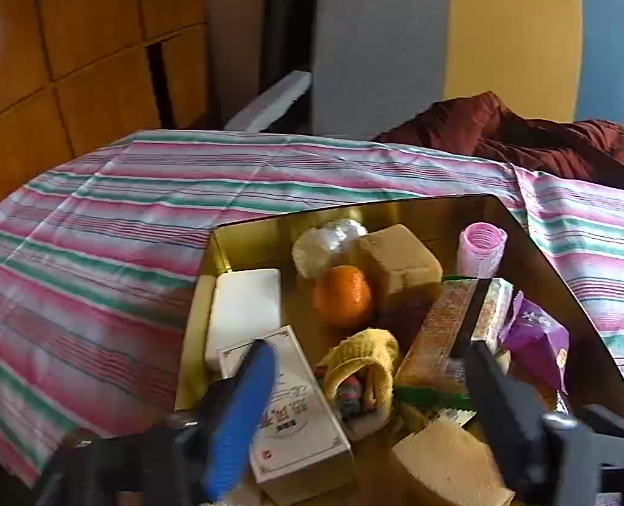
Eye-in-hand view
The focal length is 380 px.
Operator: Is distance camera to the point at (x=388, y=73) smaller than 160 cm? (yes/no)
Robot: Yes
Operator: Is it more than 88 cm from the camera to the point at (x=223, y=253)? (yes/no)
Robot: No
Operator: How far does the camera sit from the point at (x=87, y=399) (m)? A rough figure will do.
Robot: Approx. 0.26 m
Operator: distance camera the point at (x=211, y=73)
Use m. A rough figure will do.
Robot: Approx. 1.35 m
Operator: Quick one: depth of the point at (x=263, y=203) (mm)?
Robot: Approx. 455 mm
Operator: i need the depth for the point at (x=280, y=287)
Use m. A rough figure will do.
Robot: Approx. 0.34 m
